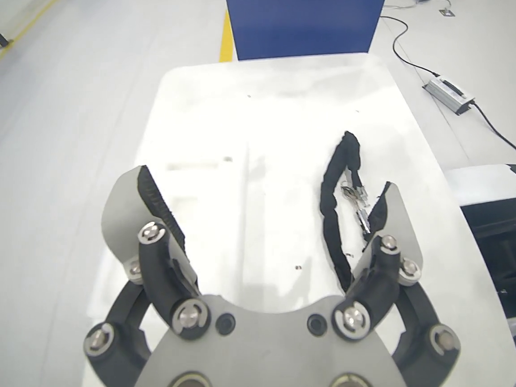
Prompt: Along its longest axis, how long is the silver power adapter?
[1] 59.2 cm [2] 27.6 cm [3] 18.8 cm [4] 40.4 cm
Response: [2] 27.6 cm

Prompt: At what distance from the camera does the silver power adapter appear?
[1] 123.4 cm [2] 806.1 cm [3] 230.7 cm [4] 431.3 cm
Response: [1] 123.4 cm

